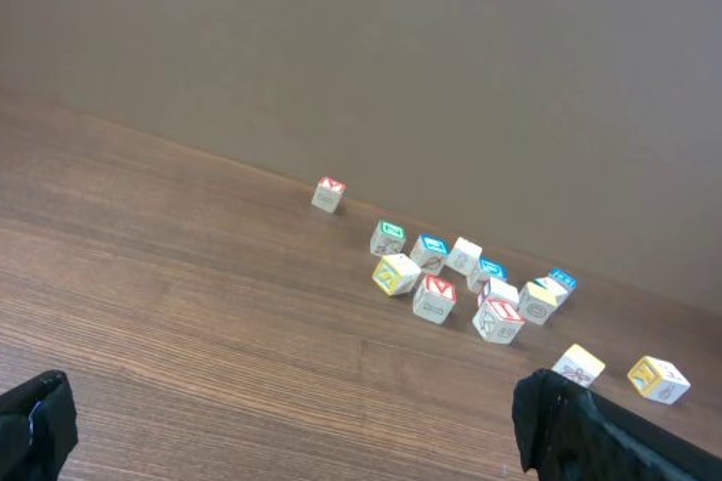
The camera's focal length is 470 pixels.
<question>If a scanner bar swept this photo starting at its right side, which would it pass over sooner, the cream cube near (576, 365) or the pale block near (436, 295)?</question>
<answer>the cream cube</answer>
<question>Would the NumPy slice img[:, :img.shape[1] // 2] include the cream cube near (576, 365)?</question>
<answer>no</answer>
